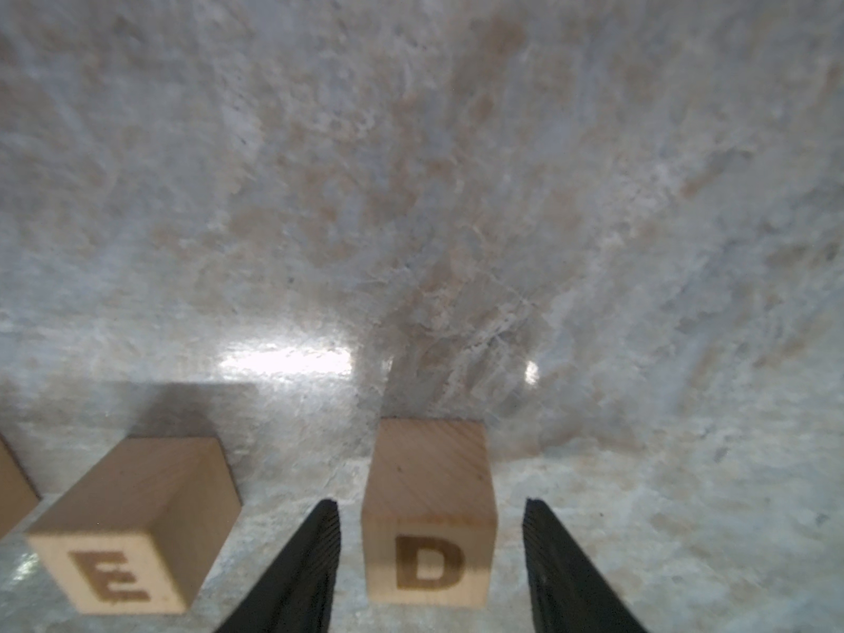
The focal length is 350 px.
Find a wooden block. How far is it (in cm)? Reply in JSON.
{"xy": [127, 542], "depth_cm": 8.2}
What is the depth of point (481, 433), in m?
0.099
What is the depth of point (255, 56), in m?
0.069
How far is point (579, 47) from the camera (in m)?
0.068
